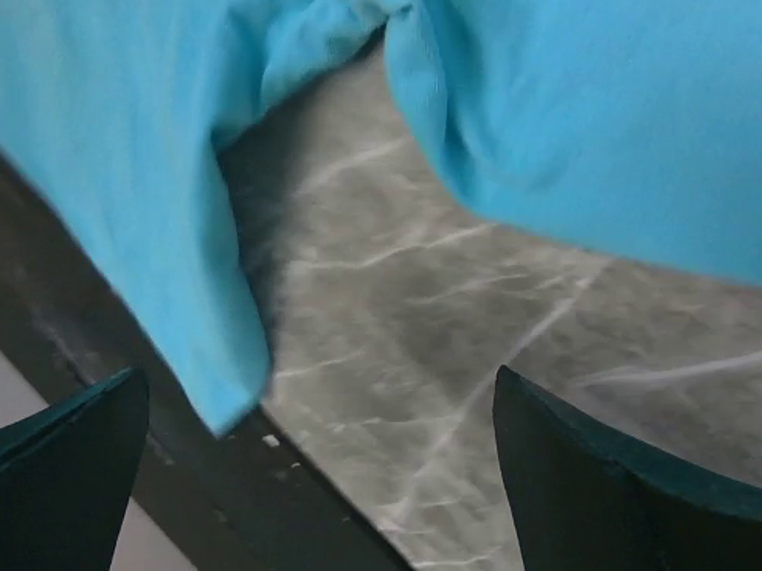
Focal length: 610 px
To center the gripper on the cloth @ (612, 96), go left or right?
[A] right
[B] left
A
Would moving the gripper 20 mm in its pointing direction leave it still before the cloth?
[A] No
[B] Yes
B
